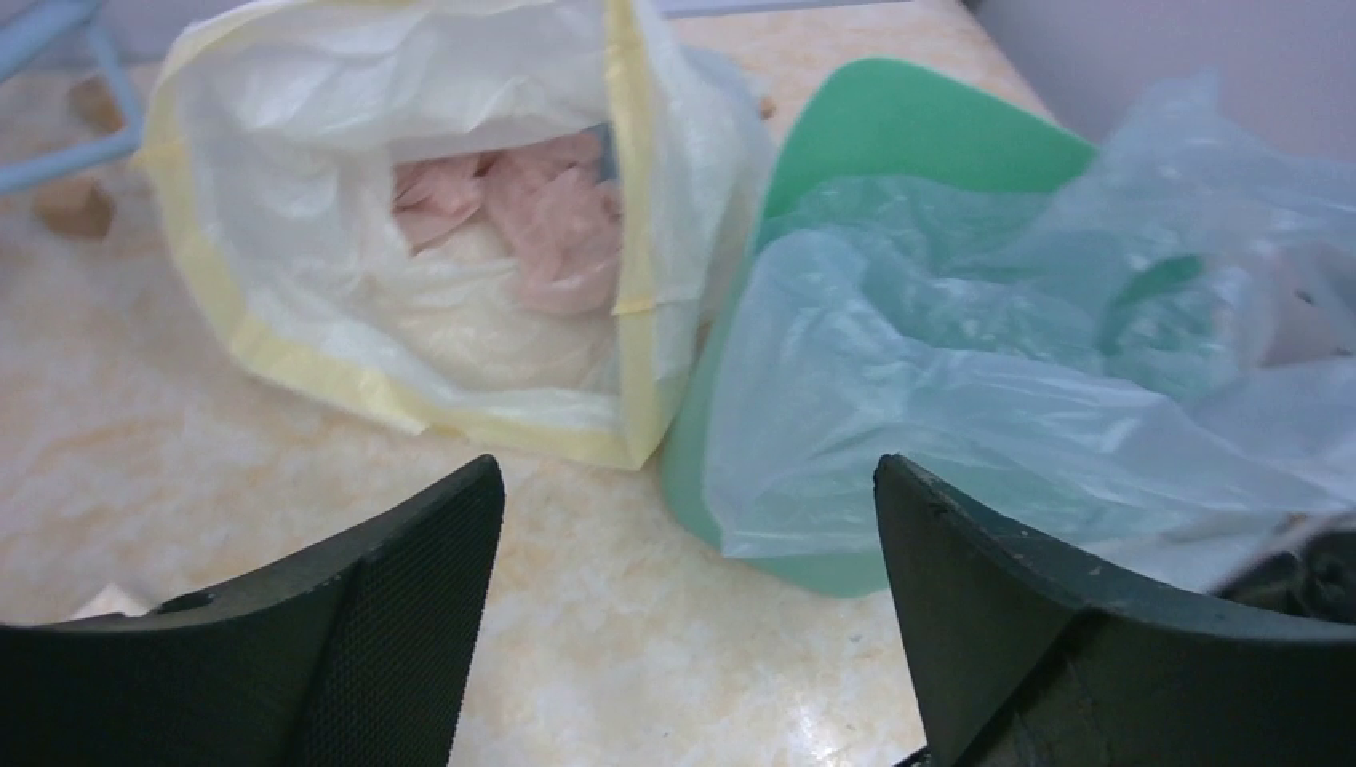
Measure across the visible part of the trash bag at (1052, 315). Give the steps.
Physical size ≈ 16.8 cm
Opposite edges: (732, 327), (1277, 308)
Size in pixels = sqrt((1277 - 732)^2 + (327 - 308)^2) = 545 px
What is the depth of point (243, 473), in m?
0.43
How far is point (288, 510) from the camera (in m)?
0.43
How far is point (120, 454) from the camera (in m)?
0.42
